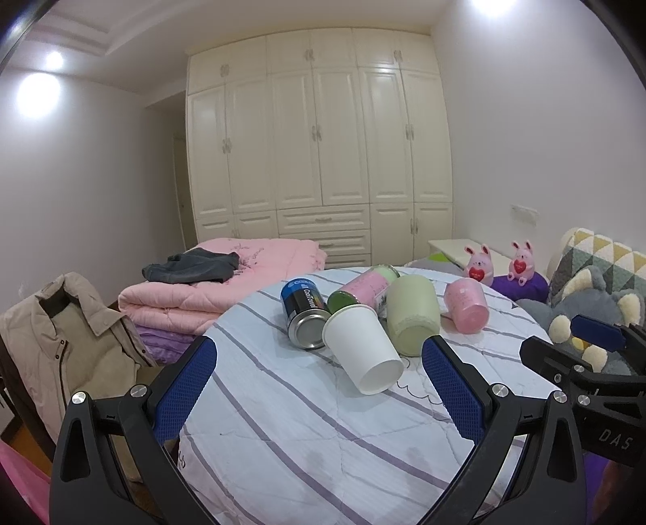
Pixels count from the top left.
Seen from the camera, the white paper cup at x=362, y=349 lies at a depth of 23.2 cm.
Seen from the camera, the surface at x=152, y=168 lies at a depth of 266.9 cm.
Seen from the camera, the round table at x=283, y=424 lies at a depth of 19.9 cm.
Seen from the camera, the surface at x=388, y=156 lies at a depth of 187.6 cm.
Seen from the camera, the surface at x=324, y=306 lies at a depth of 32.7 cm.
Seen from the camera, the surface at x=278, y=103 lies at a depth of 176.4 cm.
